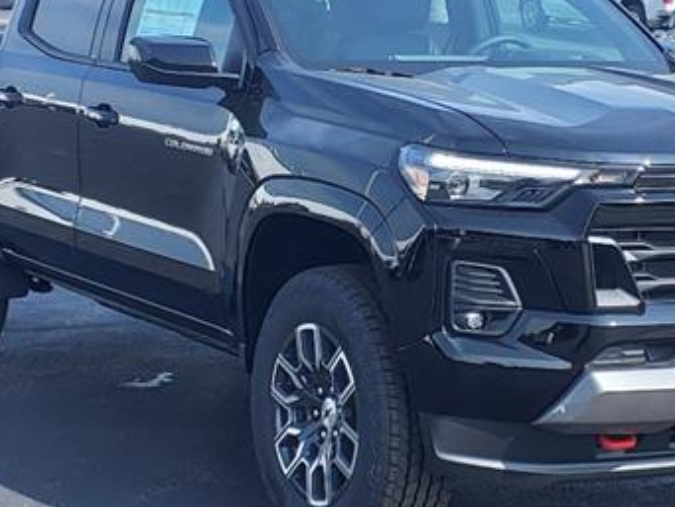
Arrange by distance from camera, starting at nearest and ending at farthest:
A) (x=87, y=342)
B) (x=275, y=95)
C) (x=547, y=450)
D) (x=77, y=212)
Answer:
(x=547, y=450), (x=275, y=95), (x=77, y=212), (x=87, y=342)

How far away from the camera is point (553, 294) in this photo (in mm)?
4276

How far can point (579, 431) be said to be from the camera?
14.2 feet

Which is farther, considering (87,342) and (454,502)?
(87,342)

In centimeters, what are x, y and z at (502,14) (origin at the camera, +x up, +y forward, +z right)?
(88, 601, 60)

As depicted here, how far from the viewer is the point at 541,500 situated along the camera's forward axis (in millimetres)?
5597

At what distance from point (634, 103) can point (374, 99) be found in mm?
777

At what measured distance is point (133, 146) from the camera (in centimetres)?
589

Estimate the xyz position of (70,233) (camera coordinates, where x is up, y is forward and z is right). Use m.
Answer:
(0.08, 6.35, -1.02)

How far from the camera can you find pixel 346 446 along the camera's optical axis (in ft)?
16.0

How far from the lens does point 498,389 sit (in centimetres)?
434

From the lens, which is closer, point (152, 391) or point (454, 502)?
point (454, 502)

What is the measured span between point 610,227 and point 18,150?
3158 mm

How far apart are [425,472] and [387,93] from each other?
1.11 meters

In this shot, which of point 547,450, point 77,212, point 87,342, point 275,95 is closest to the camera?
point 547,450

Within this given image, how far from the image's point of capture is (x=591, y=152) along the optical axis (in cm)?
434

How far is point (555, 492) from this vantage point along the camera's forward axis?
18.6 feet

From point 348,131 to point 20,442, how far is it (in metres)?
2.25

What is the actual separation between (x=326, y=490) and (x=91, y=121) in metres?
1.91

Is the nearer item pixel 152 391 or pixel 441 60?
pixel 441 60

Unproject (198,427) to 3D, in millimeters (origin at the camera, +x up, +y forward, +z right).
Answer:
(-685, 6560, -548)

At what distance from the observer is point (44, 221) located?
653cm

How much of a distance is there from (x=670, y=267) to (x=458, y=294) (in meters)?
0.57
